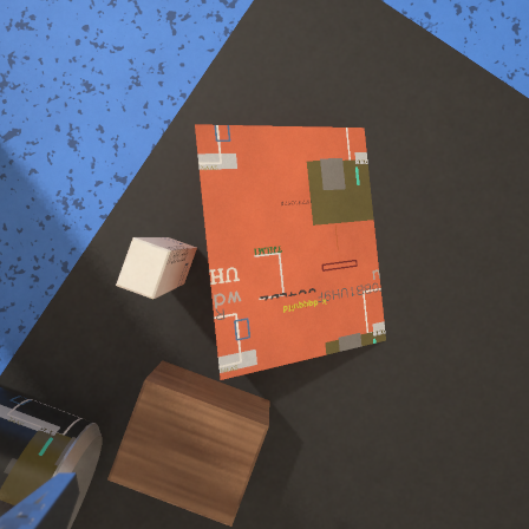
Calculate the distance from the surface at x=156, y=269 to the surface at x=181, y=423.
7.4 centimeters
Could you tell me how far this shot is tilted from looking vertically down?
3 deg
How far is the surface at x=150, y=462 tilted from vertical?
90 deg
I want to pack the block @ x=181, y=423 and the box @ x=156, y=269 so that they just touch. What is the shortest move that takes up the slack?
3.9 centimeters
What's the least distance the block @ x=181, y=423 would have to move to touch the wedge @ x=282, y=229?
1.3 centimeters
